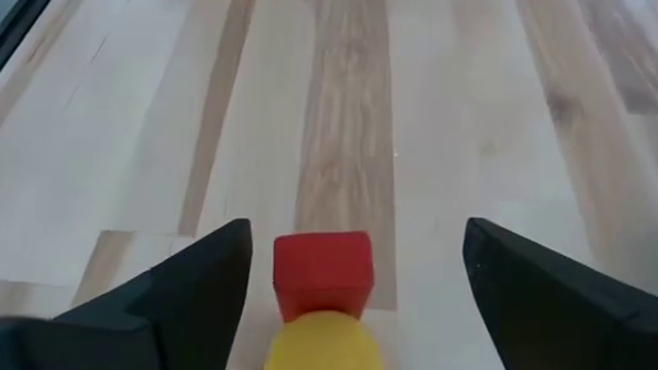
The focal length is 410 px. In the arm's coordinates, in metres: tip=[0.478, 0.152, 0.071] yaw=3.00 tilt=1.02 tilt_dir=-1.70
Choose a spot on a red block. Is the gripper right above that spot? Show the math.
Red block: at (321, 264)
Spot straight below the gripper: (362, 235)
Offset right in the image ≈ -0.011 m
Offset up in the image ≈ -0.010 m
Image right, in the arm's axes = (cos(yaw), sin(yaw)) = (cos(3.00), sin(3.00)) = (-0.990, 0.141)
Image up, in the arm's axes = (-sin(yaw), cos(yaw)) = (-0.141, -0.990)
Move = offset right * image right + offset up * image up = -0.011 * (-0.990, 0.141) + (-0.010) * (-0.141, -0.990) = (0.012, 0.008) m
New position = tip + move = (0.478, 0.152) + (0.012, 0.008) = (0.490, 0.160) m
Length of the move = sqrt(0.012^2 + 0.008^2) = 0.014 m
Lined up (within 0.02 m)? 0.014 < 0.02, so yes
